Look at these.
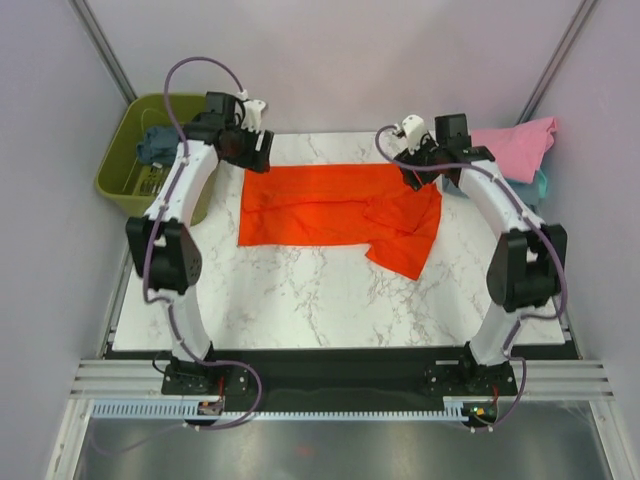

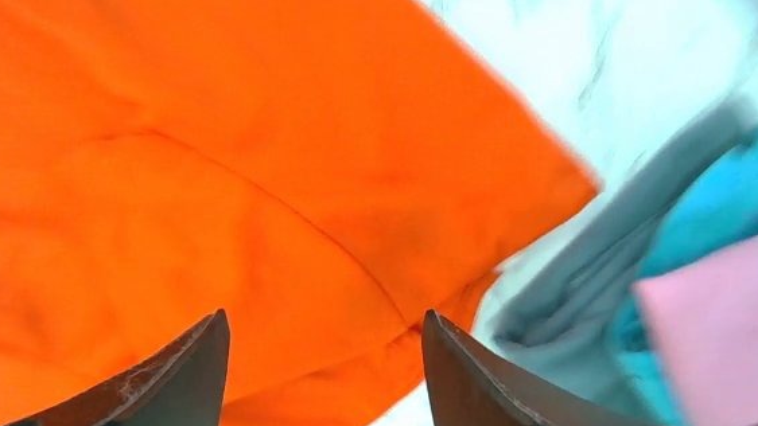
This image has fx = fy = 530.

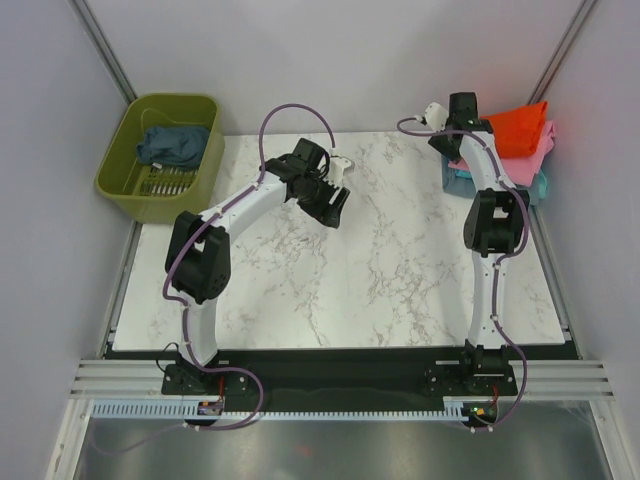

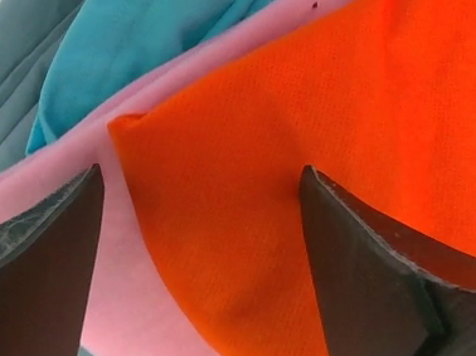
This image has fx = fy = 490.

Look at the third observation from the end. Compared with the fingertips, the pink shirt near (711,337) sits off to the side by 17.9 centimetres to the right.
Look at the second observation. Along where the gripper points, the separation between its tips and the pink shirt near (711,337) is 4.6 centimetres.
